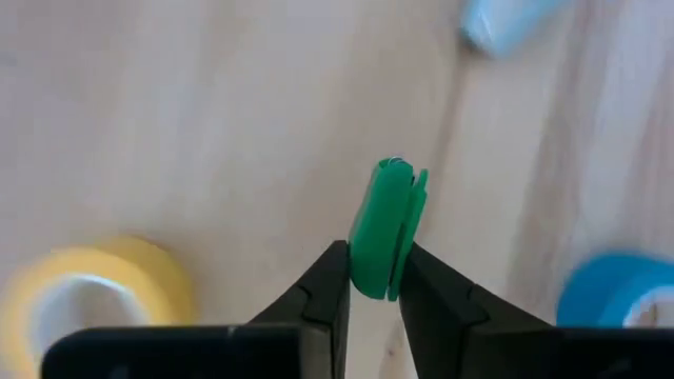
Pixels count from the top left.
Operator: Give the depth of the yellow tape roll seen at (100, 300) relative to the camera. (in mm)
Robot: 126 mm
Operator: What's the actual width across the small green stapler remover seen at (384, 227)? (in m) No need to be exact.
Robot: 0.02 m
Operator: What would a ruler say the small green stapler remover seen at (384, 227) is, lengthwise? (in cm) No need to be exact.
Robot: 4 cm
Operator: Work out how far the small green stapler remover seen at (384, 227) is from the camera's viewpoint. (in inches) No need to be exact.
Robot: 4 in
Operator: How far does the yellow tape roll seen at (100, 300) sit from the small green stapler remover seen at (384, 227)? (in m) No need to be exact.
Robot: 0.11 m
